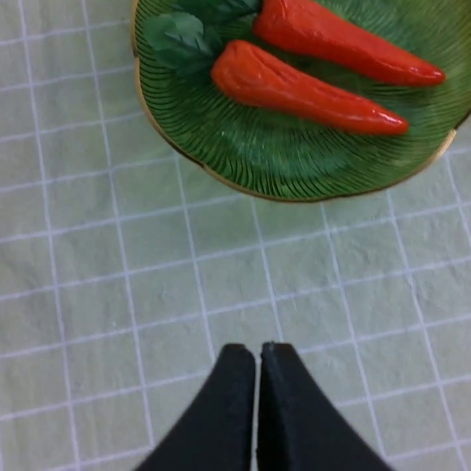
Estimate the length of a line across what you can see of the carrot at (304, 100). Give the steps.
Actual span ≈ 12.0 cm
Endpoints: (217, 59), (373, 134)
Span in the image = sqrt((373 - 217)^2 + (134 - 59)^2) = 173 px
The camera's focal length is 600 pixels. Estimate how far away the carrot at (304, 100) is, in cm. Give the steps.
Distance = focal length * actual span / span in the image = 600 * 12.0 / 173 = 41.6 cm
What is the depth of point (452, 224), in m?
0.422
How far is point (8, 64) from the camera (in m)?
0.449
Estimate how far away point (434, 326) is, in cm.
40.6
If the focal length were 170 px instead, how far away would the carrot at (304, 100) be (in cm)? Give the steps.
Distance = focal length * actual span / span in the image = 170 * 12.0 / 173 = 11.8 cm
